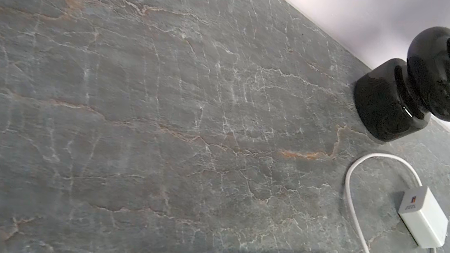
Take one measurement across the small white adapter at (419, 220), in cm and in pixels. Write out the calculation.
Real size ≈ 4.9 cm
Edge pixels: (408, 228), (441, 208)
Size in the image = √((441 - 408)² + (228 - 208)²) = 39 px
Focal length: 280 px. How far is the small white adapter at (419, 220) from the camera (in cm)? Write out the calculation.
Distance = focal length · real size / size in the image = 280 · 4.9 / 39 = 35.2 cm
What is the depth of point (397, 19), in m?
0.40
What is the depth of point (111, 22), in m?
0.20
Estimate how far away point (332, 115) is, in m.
0.32
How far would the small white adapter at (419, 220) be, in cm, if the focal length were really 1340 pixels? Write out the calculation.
Distance = focal length · real size / size in the image = 1340 · 4.9 / 39 = 168.4 cm
